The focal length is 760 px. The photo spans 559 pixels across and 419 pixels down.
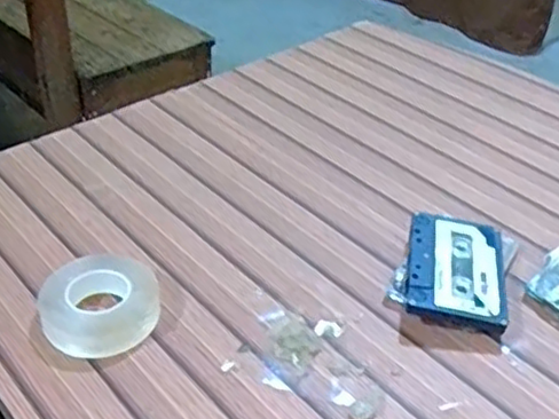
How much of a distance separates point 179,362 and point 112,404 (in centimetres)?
4.9

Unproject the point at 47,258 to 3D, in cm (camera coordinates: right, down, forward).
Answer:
(-17.3, 3.6, 55.7)

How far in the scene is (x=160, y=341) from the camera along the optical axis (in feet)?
1.584

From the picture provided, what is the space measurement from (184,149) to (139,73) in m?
0.894

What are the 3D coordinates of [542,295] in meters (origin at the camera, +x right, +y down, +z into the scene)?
(0.174, 0.057, 0.510)

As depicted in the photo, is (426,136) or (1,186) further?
(426,136)

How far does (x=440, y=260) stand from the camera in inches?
20.43

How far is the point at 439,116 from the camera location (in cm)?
72.3

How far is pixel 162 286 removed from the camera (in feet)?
1.675

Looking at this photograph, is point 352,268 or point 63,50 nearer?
point 352,268

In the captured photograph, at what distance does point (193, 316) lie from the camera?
19.70 inches

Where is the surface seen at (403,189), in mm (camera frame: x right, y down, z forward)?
(103, -17, 637)

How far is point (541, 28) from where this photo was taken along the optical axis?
2.520 meters

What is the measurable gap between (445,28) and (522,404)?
2533 millimetres

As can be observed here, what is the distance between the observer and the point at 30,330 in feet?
1.590

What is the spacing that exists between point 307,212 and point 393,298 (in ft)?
0.393

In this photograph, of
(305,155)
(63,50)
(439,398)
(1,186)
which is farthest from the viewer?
(63,50)

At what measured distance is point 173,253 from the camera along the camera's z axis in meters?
0.552

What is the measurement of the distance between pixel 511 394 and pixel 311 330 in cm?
12.6

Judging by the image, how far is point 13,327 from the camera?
1.594ft

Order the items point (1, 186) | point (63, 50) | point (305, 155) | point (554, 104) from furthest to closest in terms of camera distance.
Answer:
point (63, 50), point (554, 104), point (305, 155), point (1, 186)

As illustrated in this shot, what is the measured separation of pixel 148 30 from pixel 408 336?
125.9cm

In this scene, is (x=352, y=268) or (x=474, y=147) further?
(x=474, y=147)
